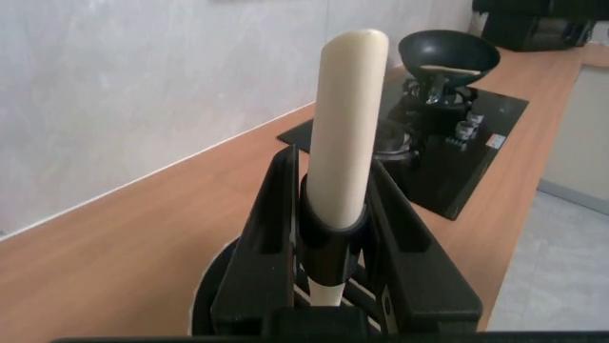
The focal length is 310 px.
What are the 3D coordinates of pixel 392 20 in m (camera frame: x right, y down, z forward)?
(0.281, -0.486, 0.970)

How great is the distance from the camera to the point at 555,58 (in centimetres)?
126.2

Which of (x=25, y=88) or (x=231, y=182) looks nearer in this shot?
(x=25, y=88)

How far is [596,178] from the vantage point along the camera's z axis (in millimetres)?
1411

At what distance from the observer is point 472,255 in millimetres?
461

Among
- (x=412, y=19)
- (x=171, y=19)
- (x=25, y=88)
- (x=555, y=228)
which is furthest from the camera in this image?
(x=555, y=228)

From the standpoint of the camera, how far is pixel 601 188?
4.715ft

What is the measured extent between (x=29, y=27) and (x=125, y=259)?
33.3cm

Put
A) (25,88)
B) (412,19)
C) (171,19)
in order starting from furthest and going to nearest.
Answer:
(412,19), (171,19), (25,88)

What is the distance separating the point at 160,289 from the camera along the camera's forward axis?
39.1cm

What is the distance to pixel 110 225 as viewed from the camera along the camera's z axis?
1.577ft

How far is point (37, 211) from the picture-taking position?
0.492 m

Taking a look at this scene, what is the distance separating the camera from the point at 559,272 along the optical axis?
1267 millimetres

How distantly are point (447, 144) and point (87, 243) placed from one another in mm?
718

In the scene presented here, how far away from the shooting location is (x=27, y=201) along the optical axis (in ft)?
1.580

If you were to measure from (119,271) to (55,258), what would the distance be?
0.097m

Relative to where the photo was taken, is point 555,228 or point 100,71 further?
point 555,228

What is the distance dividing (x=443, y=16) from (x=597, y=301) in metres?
1.255

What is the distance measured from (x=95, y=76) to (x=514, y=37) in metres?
1.574

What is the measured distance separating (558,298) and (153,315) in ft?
4.758

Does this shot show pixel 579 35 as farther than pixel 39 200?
Yes

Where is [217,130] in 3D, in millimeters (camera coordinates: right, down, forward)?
(-194, -101, 700)

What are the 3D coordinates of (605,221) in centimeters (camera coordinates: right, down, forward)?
(146.5, 22.6, 148.1)
